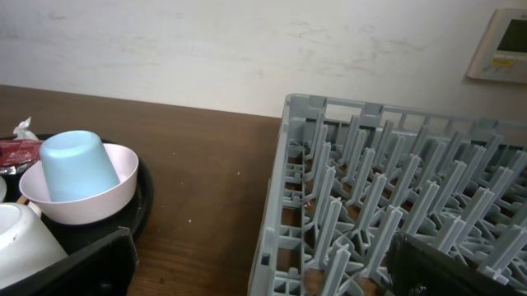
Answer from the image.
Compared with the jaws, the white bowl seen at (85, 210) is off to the left.
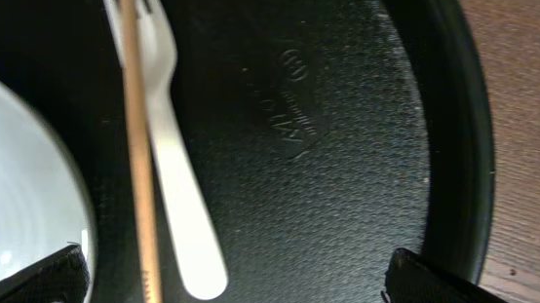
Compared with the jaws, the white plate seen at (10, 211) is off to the left.
